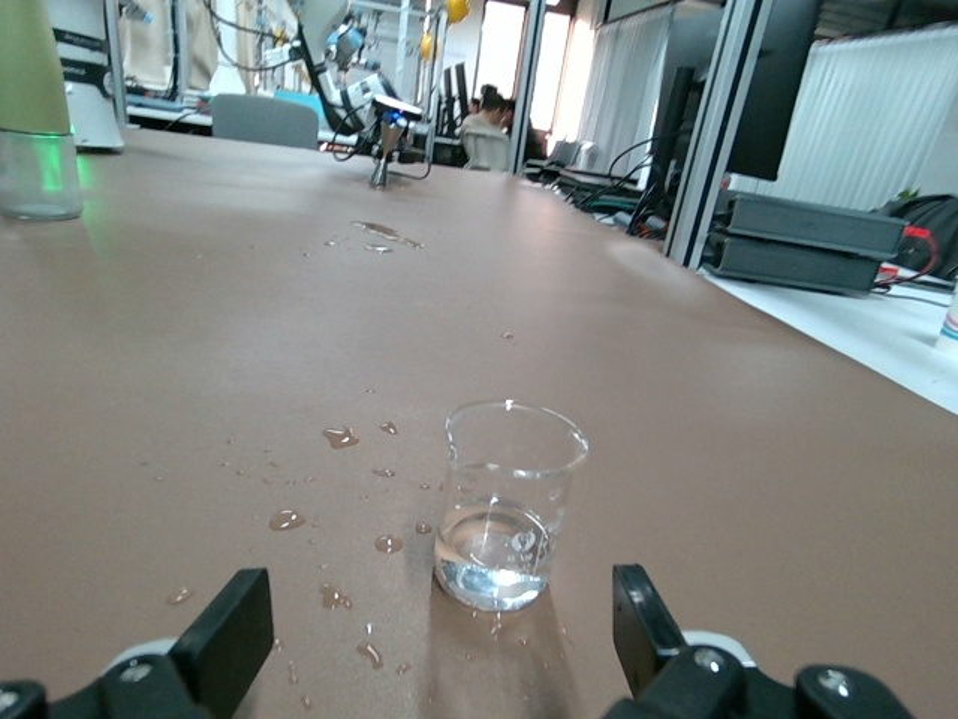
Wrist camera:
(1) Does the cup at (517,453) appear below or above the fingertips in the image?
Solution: above
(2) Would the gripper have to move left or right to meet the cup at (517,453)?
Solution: right
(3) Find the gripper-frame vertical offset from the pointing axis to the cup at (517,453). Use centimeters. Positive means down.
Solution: -1.8
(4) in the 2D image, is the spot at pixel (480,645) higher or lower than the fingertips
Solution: lower
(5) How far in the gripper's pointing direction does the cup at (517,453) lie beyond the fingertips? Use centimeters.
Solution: 6.0
